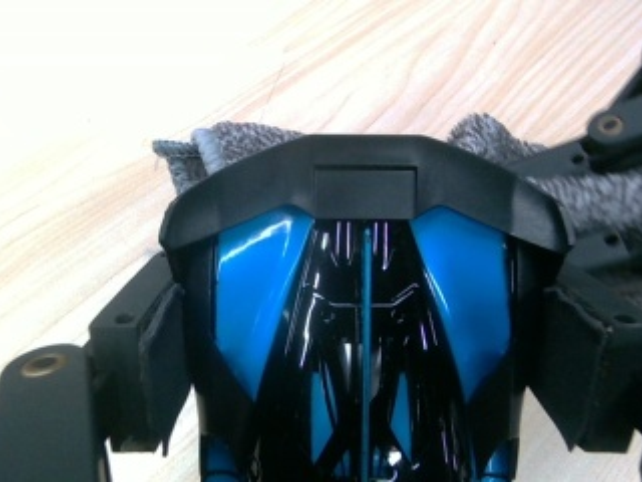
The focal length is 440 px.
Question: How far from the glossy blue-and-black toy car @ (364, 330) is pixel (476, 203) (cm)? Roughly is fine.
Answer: The distance is about 3cm.

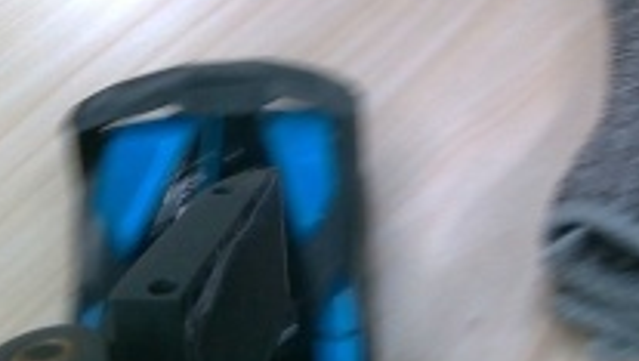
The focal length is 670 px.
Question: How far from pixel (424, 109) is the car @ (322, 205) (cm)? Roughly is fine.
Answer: The distance is about 6cm.

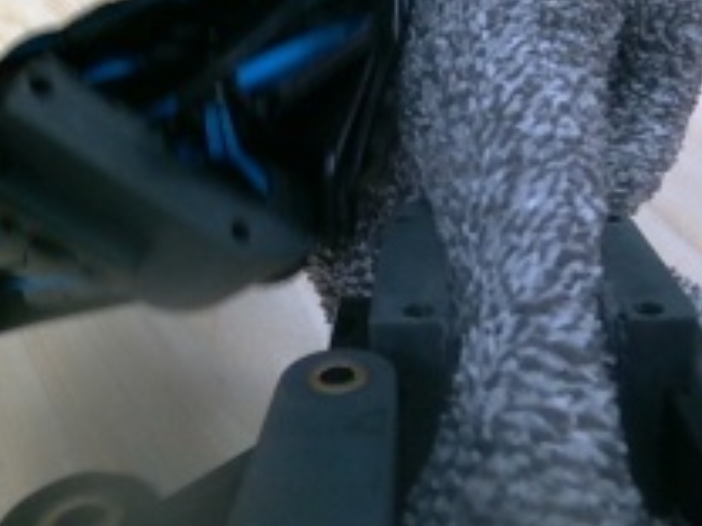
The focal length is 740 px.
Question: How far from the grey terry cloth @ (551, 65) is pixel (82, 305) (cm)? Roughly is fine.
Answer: The distance is about 9cm.

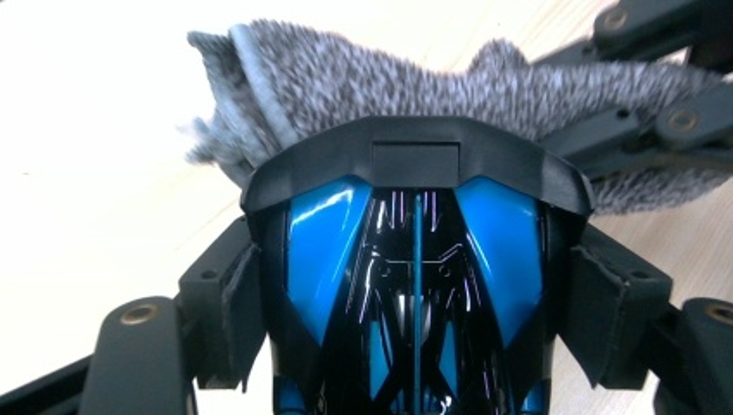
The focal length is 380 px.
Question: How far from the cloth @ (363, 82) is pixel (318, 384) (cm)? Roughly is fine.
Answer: The distance is about 7cm.

